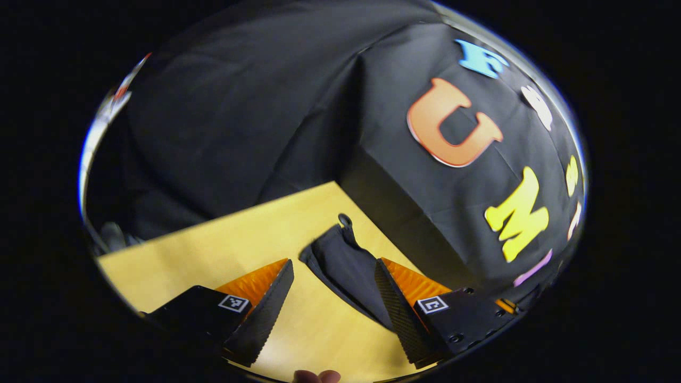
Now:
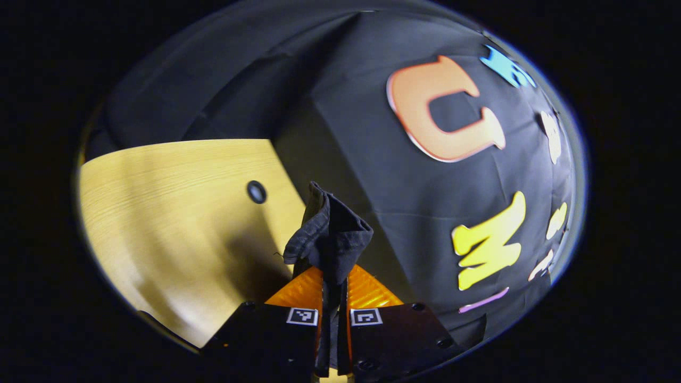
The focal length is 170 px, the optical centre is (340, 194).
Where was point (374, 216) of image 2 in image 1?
[426, 217]
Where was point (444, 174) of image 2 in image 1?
[465, 175]
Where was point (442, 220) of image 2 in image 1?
[474, 208]
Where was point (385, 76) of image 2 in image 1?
[404, 115]
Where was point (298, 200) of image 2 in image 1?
[369, 219]
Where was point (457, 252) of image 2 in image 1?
[494, 229]
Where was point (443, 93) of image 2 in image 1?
[446, 115]
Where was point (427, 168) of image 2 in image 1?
[452, 175]
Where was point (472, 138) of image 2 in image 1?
[477, 141]
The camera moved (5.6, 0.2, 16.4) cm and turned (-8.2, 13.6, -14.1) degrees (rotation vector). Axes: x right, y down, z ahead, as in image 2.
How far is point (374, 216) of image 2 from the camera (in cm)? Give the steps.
Same point in image 1: (426, 217)
Lens distortion: too large to triangulate
Depth by eye ≈ 37.3 cm
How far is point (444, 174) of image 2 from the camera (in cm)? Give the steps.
Same point in image 1: (465, 175)
Lens distortion: too large to triangulate
Depth by eye ≈ 32.1 cm
